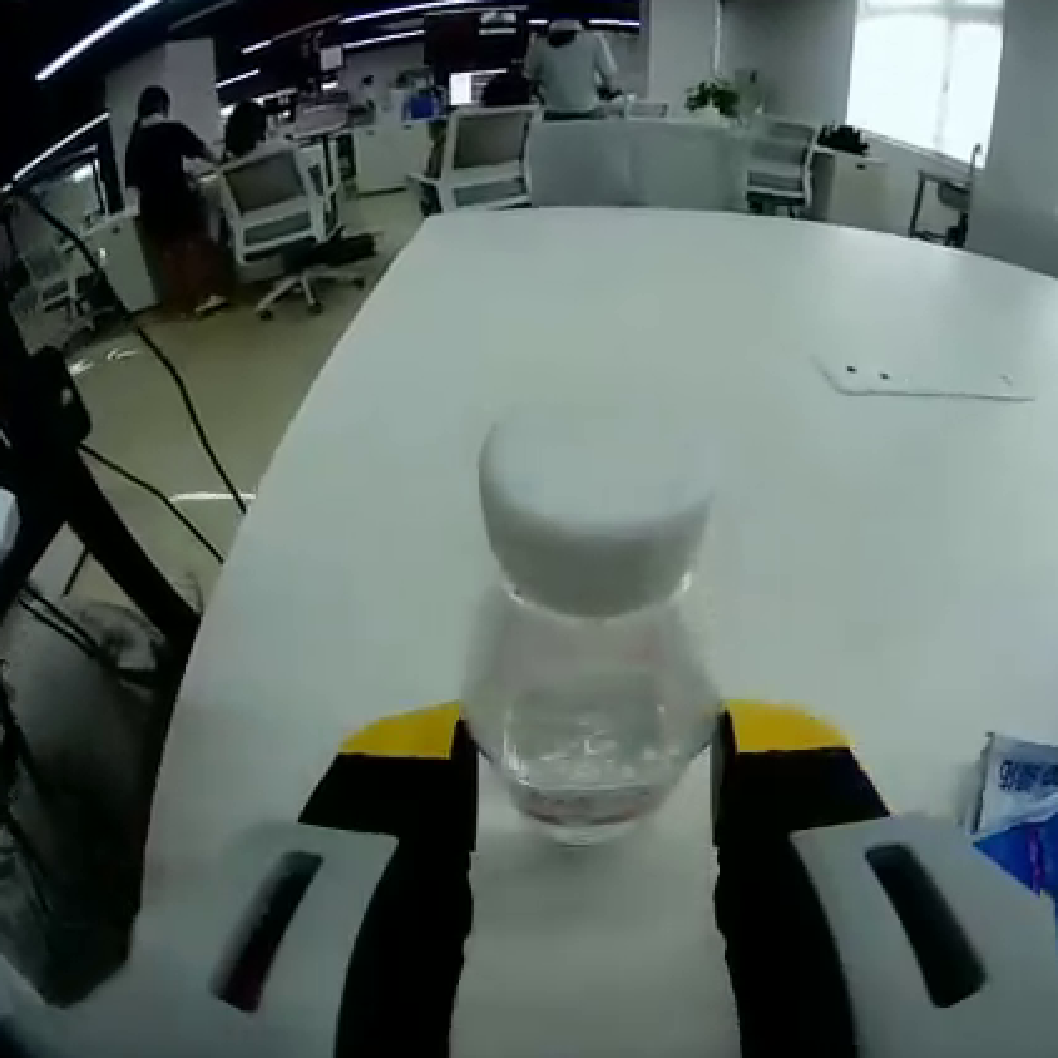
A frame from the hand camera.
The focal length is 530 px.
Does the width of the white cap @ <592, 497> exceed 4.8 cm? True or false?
False
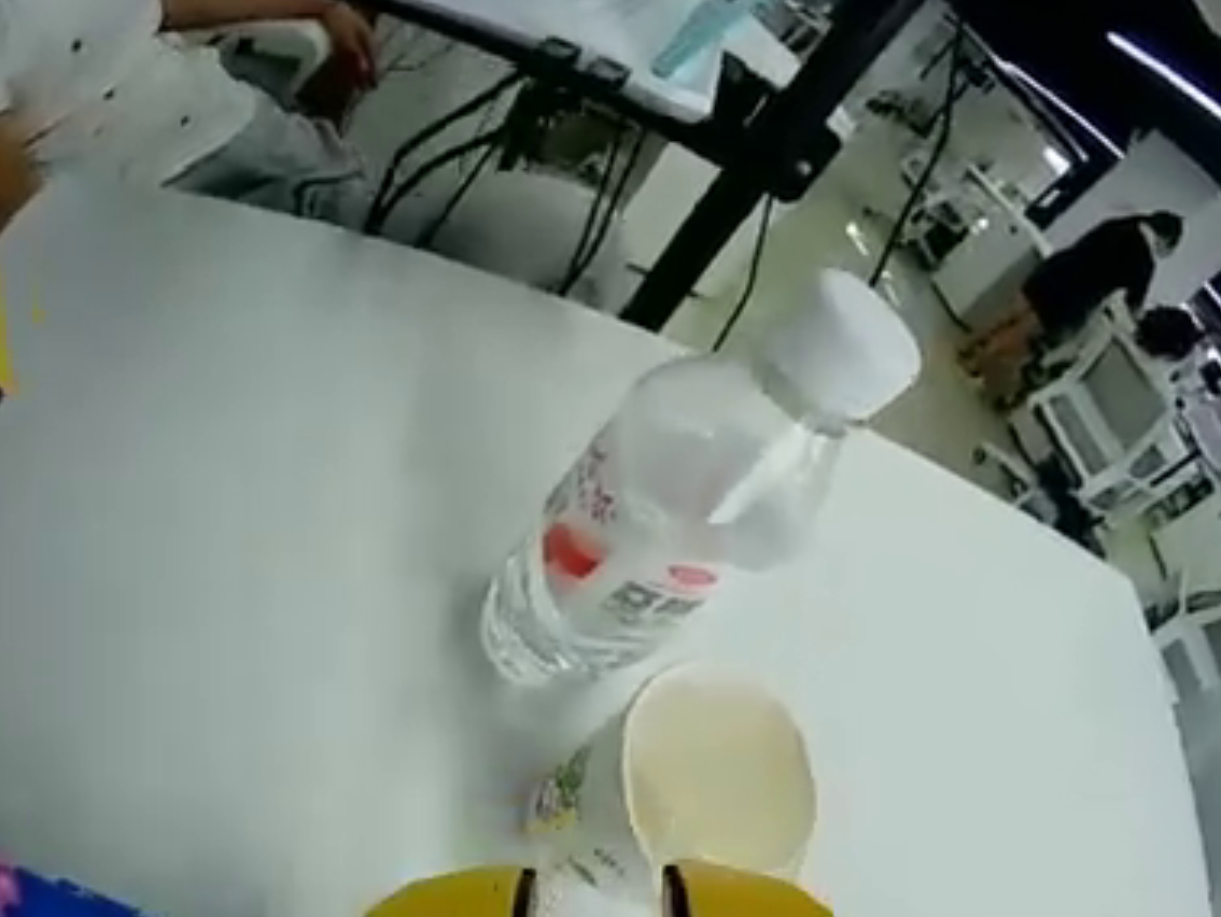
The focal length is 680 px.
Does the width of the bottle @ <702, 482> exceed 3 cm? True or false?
True
